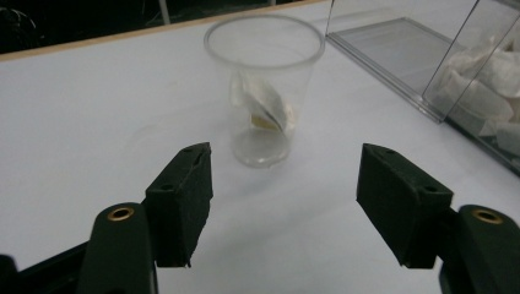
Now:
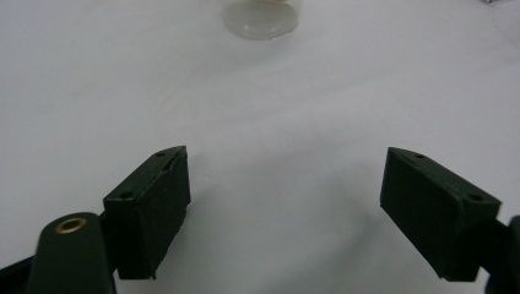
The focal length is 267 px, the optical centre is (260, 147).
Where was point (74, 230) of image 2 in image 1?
on the gripper
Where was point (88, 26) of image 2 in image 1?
[129, 159]
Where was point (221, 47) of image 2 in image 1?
[231, 175]
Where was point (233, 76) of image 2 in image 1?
[241, 203]
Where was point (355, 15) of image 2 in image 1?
[335, 139]
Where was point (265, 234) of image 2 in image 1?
out of view
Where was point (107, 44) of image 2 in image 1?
[143, 176]
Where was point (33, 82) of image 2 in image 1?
[89, 214]
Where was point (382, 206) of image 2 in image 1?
on the gripper
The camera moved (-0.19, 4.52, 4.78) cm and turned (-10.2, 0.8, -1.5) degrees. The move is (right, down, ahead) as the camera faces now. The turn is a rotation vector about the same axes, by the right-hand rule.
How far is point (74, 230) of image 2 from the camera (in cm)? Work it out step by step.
Match in image 1: it moves with the camera, so can't triangulate
Estimated depth: about 5.8 cm
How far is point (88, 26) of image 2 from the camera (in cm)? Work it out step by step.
Match in image 1: (129, 159)
Lens distortion: small
With the camera's turn undone = (129, 159) rotated by (10.2, -0.8, 1.5) degrees = (123, 108)
Parallax in y = 108 - 26 = 82 px
Pixels from centre = 108 - 147 = -39 px
Depth = (focal length * move down - pixels from centre * move ahead) / parallax = (267 * 4.52 - (-39) * 4.78) / 82 = (1206.84 - (-186.42)) / 82 = 1393.26 / 82 = 17.0 cm
